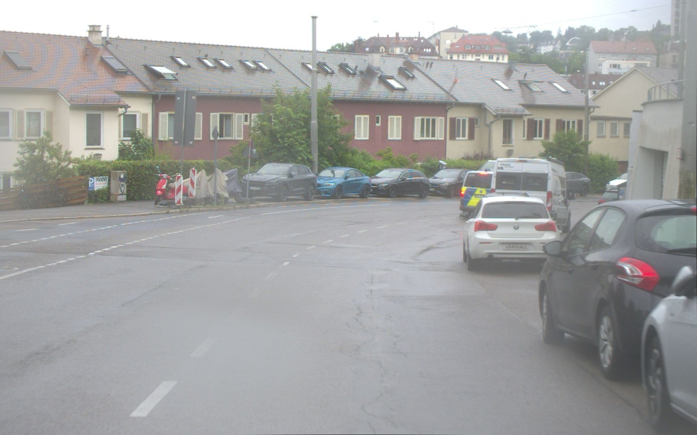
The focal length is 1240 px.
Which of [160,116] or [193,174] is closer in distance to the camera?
[193,174]

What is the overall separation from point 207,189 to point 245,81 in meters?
24.7

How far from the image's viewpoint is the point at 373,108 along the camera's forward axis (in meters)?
75.0

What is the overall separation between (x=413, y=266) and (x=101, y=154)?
98.2 ft

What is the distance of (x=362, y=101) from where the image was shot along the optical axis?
244ft

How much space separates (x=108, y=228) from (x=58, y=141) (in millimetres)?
20178

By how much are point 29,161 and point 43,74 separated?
435 centimetres

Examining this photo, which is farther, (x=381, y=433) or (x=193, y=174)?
(x=193, y=174)

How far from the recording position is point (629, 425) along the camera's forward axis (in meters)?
8.19

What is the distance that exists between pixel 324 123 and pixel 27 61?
14664 mm

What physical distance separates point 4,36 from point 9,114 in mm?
4948

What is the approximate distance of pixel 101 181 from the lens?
44.9m

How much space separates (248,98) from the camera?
224 feet

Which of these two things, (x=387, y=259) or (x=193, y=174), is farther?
(x=193, y=174)

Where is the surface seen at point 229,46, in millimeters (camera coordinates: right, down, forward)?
(-6822, -9688, 72632)

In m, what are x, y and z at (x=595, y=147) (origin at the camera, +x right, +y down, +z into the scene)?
(16.00, -4.16, 79.64)

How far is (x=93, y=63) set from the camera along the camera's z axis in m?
63.2

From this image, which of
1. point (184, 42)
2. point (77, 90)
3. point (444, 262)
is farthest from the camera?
point (184, 42)

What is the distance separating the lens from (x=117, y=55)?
64.8m

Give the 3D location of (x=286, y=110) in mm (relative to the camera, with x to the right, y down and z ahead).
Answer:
(-3043, -5197, 63346)

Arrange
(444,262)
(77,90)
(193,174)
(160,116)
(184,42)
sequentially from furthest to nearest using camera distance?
(184,42), (160,116), (77,90), (193,174), (444,262)

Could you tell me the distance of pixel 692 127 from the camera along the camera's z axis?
2633 cm

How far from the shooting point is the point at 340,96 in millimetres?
61798
